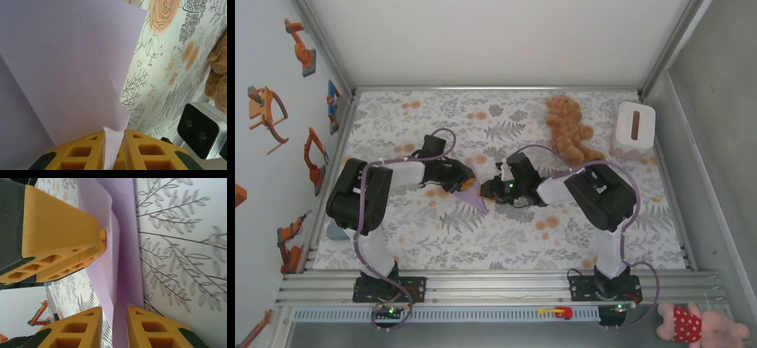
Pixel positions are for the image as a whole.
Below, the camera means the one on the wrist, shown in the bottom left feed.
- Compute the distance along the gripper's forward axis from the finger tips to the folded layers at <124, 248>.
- 3 cm
